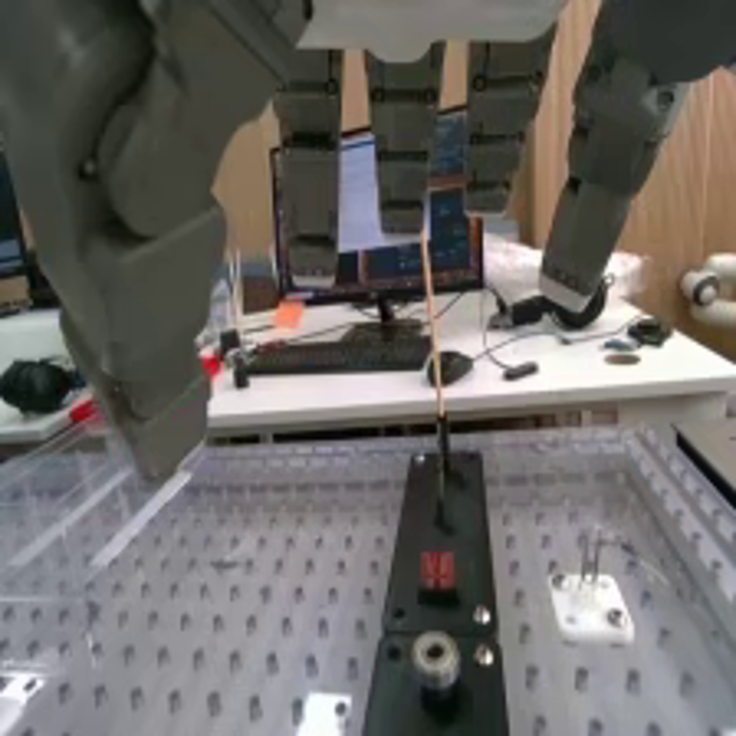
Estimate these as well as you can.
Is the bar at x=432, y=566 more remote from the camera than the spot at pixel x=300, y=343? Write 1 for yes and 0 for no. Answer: 0
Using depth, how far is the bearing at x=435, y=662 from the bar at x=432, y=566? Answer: ~2.4 in
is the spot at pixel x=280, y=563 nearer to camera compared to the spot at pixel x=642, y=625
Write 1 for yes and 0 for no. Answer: 0
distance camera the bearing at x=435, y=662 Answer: ~8.7 in
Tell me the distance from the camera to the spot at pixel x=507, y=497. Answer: ~14.7 in
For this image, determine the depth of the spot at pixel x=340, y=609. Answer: ~11.5 in
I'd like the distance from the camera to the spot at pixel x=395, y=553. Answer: ~12.6 in
